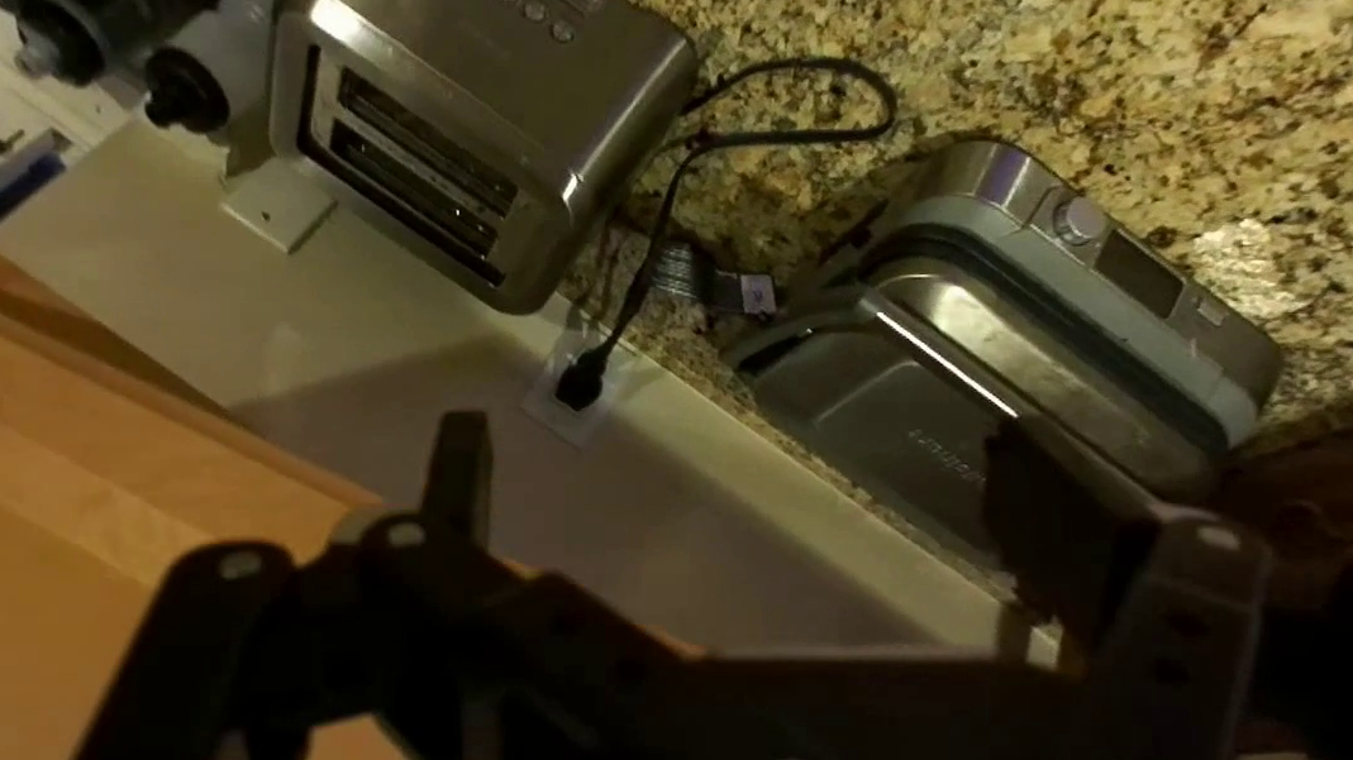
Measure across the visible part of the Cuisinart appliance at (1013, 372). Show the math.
Actual size ≈ 28.5 cm
Edges: (847, 246), (1179, 499)
Apparent size = √((1179 − 847)² + (499 − 246)²) = 417 px
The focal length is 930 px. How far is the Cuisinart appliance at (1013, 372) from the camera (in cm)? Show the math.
Distance = focal length × actual size ÷ apparent size = 930 × 28.5 ÷ 417 = 63.6 cm
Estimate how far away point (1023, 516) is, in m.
0.15
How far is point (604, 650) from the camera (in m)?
0.09
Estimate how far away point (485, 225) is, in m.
0.69
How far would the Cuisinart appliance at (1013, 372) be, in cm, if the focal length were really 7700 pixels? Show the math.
Distance = focal length × actual size ÷ apparent size = 7700 × 28.5 ÷ 417 = 526.3 cm
